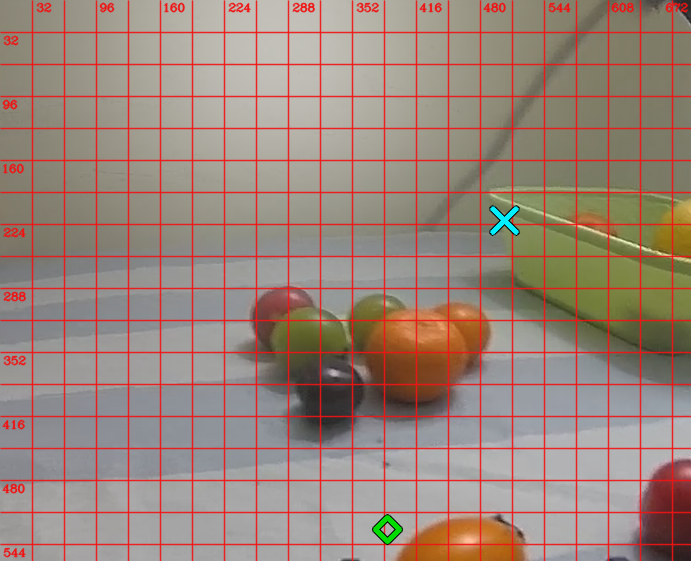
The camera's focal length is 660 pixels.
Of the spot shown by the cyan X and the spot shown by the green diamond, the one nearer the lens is the spot shown by the green diamond.
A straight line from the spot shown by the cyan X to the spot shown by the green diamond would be 24.4 centimetres long.
